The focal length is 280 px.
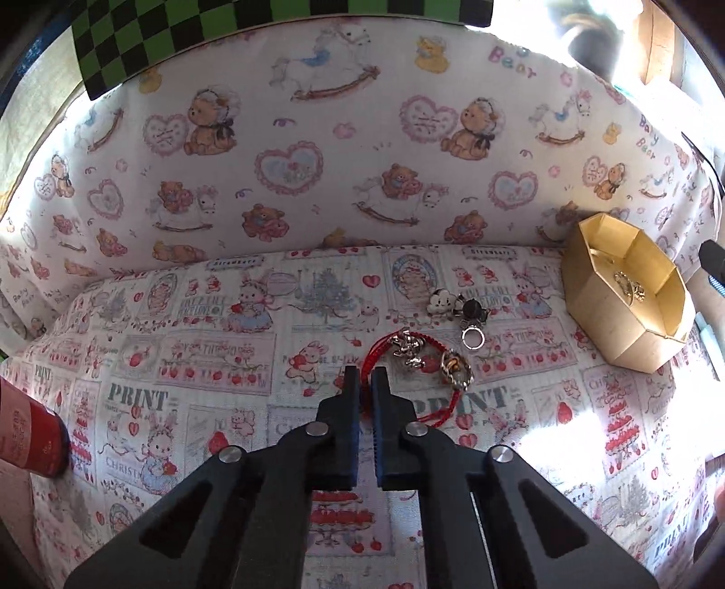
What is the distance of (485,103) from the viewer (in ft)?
0.328

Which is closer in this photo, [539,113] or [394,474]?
[394,474]

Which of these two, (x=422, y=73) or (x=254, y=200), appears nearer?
(x=422, y=73)

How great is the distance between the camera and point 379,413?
8.9 cm

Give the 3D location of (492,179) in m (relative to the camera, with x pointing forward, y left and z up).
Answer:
(0.138, -0.077, 0.071)

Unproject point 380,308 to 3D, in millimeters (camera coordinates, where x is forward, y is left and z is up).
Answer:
(152, -11, -3)

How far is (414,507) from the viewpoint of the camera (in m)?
0.094

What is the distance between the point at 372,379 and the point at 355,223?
96mm

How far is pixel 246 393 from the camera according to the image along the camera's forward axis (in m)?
0.122

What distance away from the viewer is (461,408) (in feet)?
0.391

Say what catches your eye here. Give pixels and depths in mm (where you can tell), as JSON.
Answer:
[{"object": "gold octagonal box", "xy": [625, 313]}, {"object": "black charm", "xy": [471, 311], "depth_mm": 141}, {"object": "red cord bracelet", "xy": [447, 406]}, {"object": "white charm", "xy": [438, 301], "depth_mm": 149}, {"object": "silver ring", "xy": [472, 338]}, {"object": "red bottle", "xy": [27, 449]}]

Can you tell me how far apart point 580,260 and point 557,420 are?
0.338ft

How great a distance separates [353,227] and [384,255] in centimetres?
2.6

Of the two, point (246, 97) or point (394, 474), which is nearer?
point (394, 474)

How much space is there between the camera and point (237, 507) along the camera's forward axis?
51 mm

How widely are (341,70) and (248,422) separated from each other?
16.3 centimetres

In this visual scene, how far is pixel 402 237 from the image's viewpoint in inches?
6.93

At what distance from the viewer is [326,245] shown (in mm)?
178
